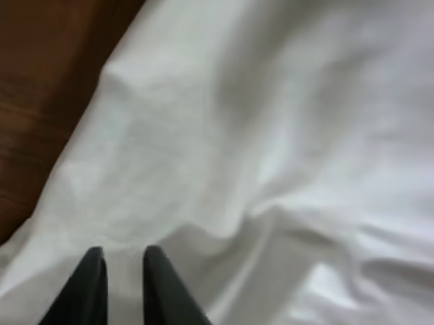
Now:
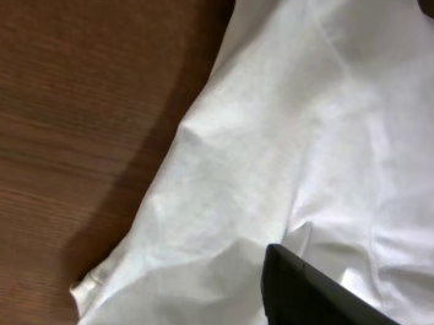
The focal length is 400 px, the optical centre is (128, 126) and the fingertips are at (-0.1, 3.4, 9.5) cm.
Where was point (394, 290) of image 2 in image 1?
[377, 289]
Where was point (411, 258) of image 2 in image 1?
[403, 252]
